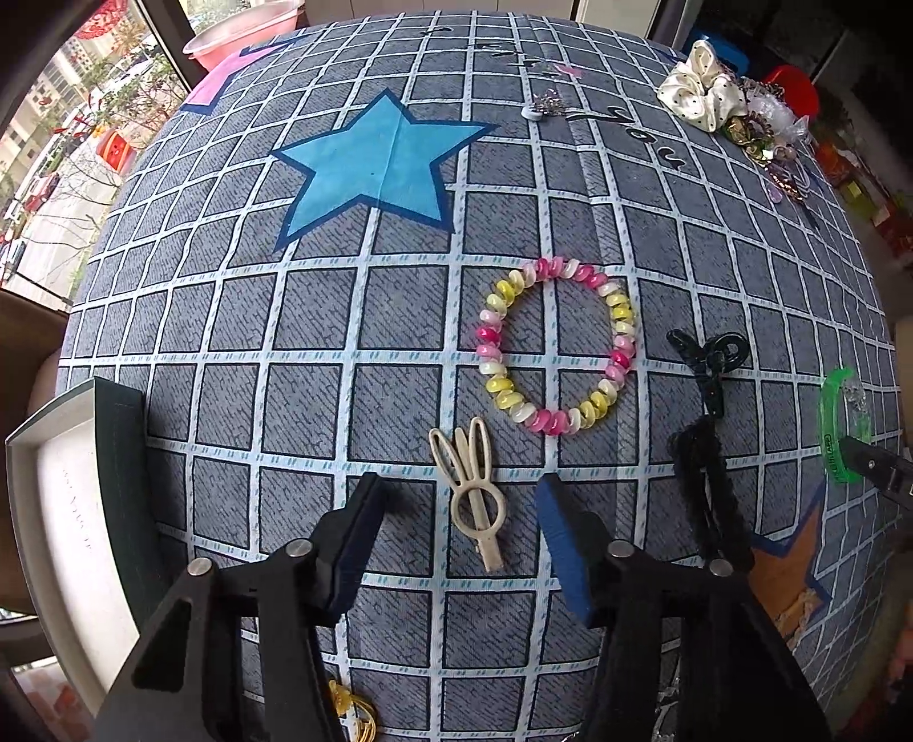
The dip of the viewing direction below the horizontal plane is 76°.
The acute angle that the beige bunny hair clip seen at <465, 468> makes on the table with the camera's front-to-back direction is 11°.
